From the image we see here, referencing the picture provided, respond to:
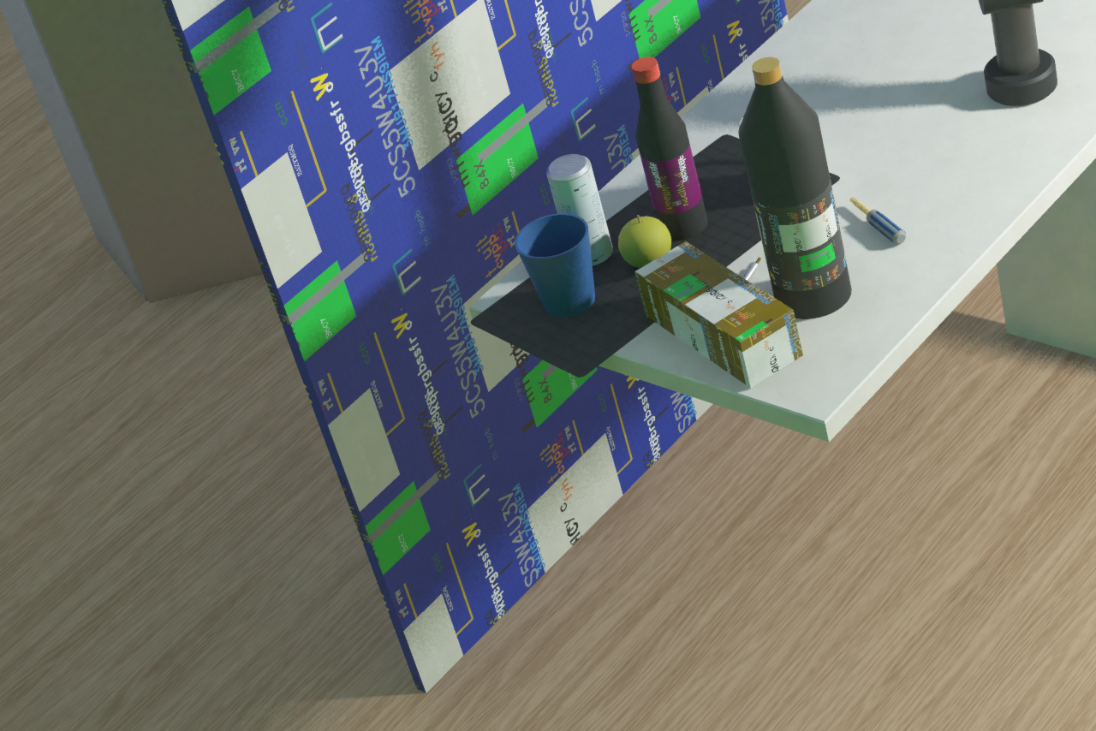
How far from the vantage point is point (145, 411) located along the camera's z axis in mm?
4407

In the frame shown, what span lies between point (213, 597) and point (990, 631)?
48.65 inches

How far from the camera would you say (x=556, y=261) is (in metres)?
2.858

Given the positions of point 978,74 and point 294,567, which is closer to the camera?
point 978,74

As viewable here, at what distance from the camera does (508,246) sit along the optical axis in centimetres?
356.7

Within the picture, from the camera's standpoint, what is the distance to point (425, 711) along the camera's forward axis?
365.6 cm

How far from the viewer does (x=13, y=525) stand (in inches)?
166.78

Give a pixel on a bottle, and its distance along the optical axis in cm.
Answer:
(793, 197), 271.3 cm

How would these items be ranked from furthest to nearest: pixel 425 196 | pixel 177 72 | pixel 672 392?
pixel 177 72, pixel 672 392, pixel 425 196

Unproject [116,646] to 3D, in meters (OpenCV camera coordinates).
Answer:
(-0.678, 0.441, 3.928)

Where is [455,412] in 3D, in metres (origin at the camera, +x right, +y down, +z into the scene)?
(-0.133, 0.067, 3.571)

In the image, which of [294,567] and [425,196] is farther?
[294,567]

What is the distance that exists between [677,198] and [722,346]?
274mm

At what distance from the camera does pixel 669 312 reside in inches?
111.15

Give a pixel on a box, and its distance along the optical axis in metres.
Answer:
(719, 314), 2.748 metres

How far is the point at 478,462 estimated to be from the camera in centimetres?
364.0

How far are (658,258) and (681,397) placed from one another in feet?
3.762

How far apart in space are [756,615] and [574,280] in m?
0.940

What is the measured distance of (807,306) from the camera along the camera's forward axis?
9.195 feet
